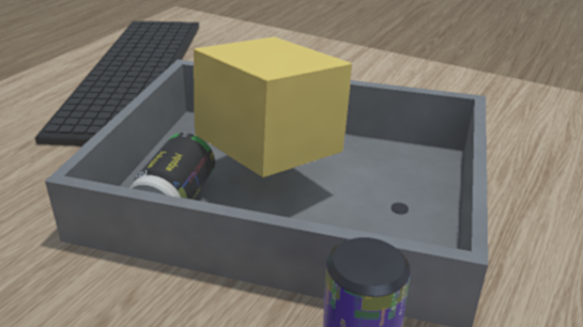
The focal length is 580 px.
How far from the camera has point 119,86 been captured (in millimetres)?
846

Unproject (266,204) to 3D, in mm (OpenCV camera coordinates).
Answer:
(-27, 45, 635)

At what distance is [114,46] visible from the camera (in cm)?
97.3

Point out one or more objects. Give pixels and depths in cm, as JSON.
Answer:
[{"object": "box", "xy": [271, 103], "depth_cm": 52.9}, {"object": "keyboard", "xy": [118, 79], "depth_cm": 86.4}, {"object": "can", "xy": [362, 325], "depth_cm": 36.8}]

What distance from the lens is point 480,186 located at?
0.54m

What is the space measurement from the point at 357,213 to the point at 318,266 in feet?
0.43

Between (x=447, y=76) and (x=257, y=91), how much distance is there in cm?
48.3

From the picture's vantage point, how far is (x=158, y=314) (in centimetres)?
50.6

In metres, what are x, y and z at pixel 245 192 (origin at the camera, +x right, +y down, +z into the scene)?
(-0.052, 0.033, 0.652)

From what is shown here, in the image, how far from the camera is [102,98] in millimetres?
813

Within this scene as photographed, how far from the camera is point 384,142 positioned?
74.6 cm

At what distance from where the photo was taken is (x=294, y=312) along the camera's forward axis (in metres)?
0.51

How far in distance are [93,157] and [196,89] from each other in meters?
0.13

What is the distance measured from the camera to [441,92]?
706 mm
